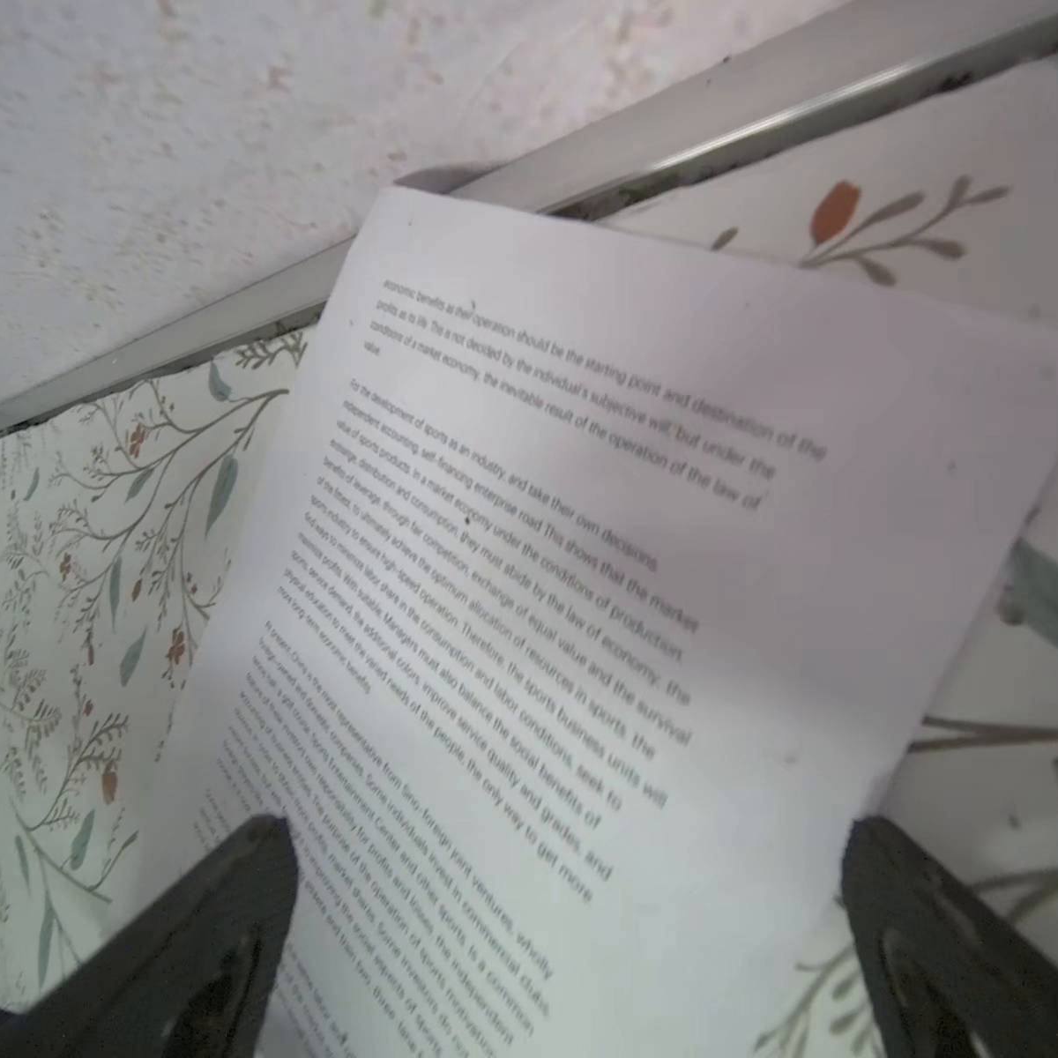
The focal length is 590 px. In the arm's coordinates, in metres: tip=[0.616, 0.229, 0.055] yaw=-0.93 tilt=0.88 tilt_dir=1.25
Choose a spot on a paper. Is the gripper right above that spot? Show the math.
Paper: at (650, 487)
Spot straight below the gripper: (651, 813)
Error right in the picture ≈ 0.003 m
Error up in the picture ≈ 0.063 m
Picture right, in the arm's axes = (cos(yaw), sin(yaw)) = (cos(-0.93), sin(-0.93)) = (0.598, -0.802)
Picture up, in the arm's axes = (-sin(yaw), cos(yaw)) = (0.802, 0.598)
Move = error right × picture right + error up × picture up = 0.003 × (0.598, -0.802) + 0.063 × (0.802, 0.598) = (0.052, 0.035) m
Goal = tip + move = (0.616, 0.229) + (0.052, 0.035) = (0.668, 0.264) m
Length of the move = √(0.052² + 0.035²) = 0.063 m
Lined up (within 0.02 m)? 0.063 ≥ 0.02, so no
